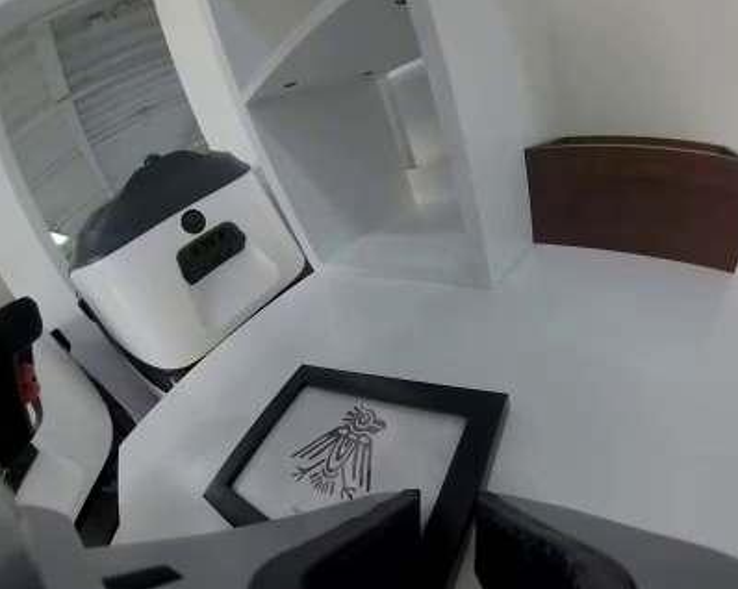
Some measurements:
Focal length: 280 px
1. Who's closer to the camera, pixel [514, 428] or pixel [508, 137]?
Pixel [514, 428].
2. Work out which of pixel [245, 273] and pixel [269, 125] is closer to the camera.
Pixel [269, 125].
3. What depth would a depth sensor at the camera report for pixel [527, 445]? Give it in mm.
About 105 mm.
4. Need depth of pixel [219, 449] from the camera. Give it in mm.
About 200 mm.
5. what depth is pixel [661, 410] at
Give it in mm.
About 80 mm.
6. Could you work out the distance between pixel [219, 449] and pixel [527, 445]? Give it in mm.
About 224 mm.
